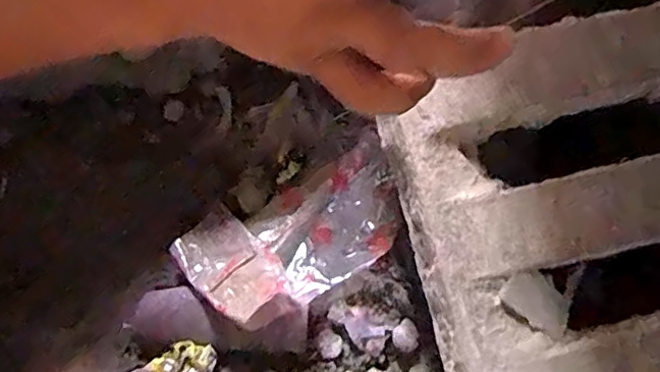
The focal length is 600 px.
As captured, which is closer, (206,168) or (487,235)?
(487,235)

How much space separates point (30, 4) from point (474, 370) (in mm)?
344

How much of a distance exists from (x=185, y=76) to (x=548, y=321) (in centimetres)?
43.0

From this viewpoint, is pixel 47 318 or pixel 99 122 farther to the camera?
pixel 99 122

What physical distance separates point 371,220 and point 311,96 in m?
0.15

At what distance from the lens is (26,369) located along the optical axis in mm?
527

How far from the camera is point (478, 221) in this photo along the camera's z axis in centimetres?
44.8

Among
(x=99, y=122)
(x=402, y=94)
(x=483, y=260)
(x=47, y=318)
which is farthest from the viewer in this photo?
(x=99, y=122)

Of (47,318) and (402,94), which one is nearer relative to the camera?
(402,94)

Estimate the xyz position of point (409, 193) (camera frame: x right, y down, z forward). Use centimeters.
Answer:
(6.2, 0.6, 47.6)

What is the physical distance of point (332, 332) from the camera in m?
0.58

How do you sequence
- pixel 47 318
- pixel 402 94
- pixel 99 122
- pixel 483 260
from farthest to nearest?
pixel 99 122 > pixel 47 318 > pixel 483 260 > pixel 402 94

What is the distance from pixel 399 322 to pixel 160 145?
308 mm

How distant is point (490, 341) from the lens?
420 mm

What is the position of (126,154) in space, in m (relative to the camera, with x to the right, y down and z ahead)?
(-0.215, -0.033, 0.626)

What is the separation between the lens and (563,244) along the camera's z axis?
448 mm

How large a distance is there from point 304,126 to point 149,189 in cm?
17.6

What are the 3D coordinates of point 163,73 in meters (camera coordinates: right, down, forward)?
(-0.177, -0.118, 0.637)

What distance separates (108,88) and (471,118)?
376 mm

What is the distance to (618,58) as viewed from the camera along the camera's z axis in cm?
50.2

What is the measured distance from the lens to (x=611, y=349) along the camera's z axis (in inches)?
16.95

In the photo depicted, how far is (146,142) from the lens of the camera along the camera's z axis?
628mm

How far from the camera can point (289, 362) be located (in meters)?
0.56
